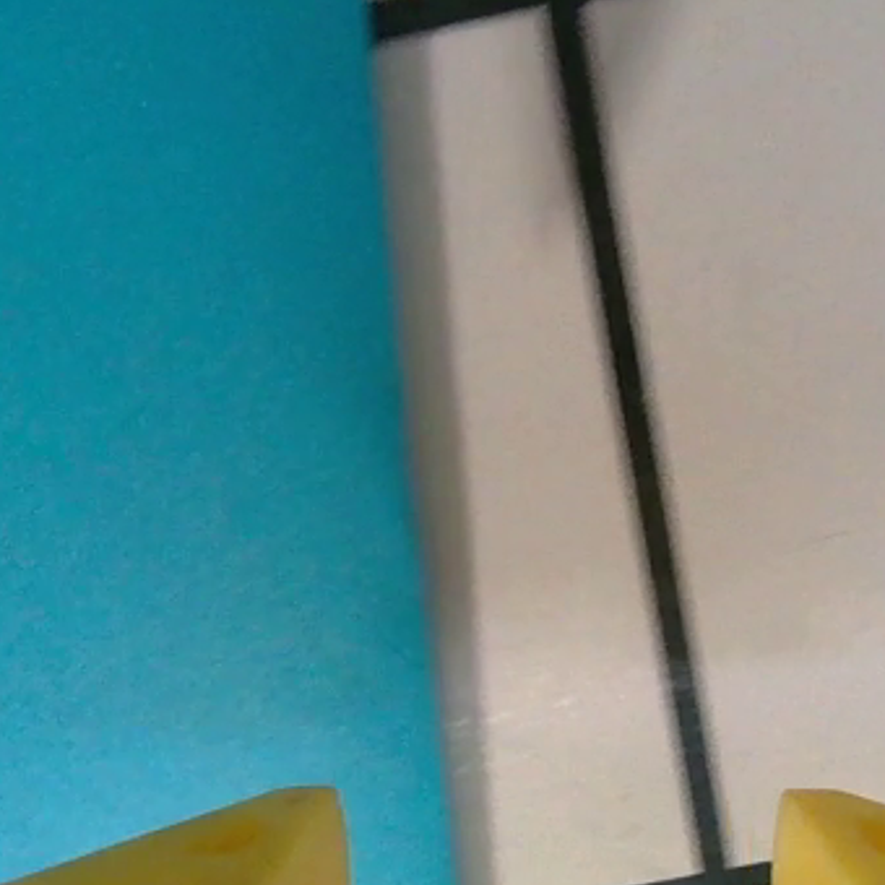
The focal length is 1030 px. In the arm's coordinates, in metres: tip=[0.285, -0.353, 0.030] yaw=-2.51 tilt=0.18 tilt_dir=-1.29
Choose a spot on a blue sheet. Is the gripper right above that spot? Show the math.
Blue sheet: pixel (66, 566)
Going straight down, the gripper lands at: (541, 711)
Error right in the image ≈ -0.050 m
Error up in the image ≈ 0.018 m
Image right, in the arm's axes = (cos(yaw), sin(yaw)) = (cos(-2.51), sin(-2.51)) = (-0.807, -0.590)
Image up, in the arm's axes = (-sin(yaw), cos(yaw)) = (0.590, -0.807)
Move = error right × image right + error up × image up = -0.050 × (-0.807, -0.590) + 0.018 × (0.590, -0.807) = (0.051, 0.015) m
Goal = tip + move = (0.285, -0.353) + (0.051, 0.015) = (0.336, -0.338) m
Distance to move = √(0.051² + 0.015²) = 0.053 m
Lined up (within 0.02 m)? 0.053 ≥ 0.02, so no
